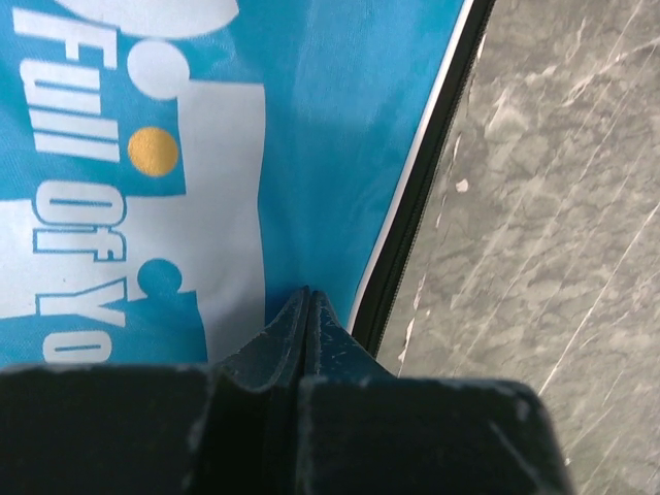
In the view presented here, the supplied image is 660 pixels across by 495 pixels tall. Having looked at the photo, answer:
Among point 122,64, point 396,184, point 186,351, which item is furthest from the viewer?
point 396,184

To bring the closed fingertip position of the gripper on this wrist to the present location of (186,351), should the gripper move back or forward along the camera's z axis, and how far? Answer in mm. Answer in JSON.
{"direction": "back", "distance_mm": 20}

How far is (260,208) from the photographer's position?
128mm

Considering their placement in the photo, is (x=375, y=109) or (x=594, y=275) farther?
(x=594, y=275)

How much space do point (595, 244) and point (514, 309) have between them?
65 mm

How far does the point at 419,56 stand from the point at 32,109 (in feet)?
0.372

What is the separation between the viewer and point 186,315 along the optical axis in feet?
0.414

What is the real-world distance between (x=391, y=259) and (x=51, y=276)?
0.116 meters

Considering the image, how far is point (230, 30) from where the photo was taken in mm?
108

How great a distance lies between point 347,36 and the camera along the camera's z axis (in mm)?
123

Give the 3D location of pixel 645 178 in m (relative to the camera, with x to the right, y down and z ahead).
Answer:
(0.183, -0.041, 0.231)

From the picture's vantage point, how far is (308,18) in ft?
0.382

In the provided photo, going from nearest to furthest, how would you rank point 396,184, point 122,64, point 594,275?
point 122,64, point 396,184, point 594,275

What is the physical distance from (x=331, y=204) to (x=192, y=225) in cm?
4.7

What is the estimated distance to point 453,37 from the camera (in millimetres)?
142

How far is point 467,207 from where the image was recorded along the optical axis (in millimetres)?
184

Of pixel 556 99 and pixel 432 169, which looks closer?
pixel 432 169

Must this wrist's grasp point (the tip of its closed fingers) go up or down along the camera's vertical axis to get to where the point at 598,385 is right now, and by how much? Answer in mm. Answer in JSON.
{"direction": "down", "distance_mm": 77}

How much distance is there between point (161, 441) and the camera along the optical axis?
31mm

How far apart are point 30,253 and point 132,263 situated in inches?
0.95

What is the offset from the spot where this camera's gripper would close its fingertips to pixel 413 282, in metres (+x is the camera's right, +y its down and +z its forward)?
(0.044, -0.003, 0.035)

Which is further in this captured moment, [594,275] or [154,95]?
[594,275]

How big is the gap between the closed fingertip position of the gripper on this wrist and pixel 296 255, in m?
0.020

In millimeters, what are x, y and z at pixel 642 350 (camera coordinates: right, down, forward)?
(227, 72, 288)

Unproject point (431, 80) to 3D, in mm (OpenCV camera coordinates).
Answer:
(36, -60, 142)

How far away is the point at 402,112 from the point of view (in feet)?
0.459

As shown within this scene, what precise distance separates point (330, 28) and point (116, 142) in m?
0.070
